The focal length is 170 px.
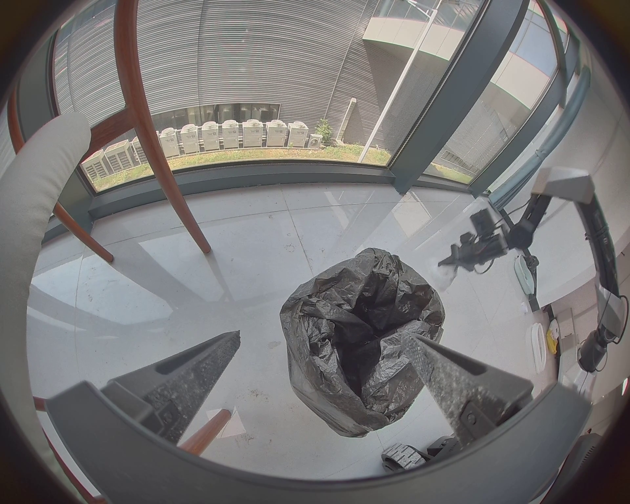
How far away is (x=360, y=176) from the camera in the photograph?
30.48 inches

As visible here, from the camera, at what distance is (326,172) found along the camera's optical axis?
2.264 feet

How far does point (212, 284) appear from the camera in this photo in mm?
394

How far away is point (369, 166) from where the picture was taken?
833 mm

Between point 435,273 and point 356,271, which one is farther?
point 435,273

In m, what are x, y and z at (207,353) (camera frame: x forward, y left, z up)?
(0.063, 0.049, -0.047)

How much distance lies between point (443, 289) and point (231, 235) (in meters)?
0.826

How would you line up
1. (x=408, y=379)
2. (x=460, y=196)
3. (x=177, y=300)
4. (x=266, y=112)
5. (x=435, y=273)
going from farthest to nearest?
(x=460, y=196) → (x=435, y=273) → (x=266, y=112) → (x=177, y=300) → (x=408, y=379)

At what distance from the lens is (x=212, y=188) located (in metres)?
0.528

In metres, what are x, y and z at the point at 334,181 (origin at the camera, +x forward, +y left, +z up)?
(0.740, -0.089, 0.322)

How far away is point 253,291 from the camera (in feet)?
1.372

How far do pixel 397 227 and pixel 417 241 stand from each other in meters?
0.115

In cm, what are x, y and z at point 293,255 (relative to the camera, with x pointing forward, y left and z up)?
(50.1, 6.1, -1.0)

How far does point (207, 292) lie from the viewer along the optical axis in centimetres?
38.2

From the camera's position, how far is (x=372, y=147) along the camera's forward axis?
2.417 ft

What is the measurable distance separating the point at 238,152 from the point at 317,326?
2.108 feet

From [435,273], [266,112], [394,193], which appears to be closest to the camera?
[266,112]

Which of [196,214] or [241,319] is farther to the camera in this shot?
[196,214]

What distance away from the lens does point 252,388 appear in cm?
30.7

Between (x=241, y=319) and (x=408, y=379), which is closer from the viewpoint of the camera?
(x=408, y=379)

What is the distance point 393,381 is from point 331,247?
0.425m

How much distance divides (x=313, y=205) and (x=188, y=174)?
0.474 metres

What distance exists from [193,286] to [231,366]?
0.717ft
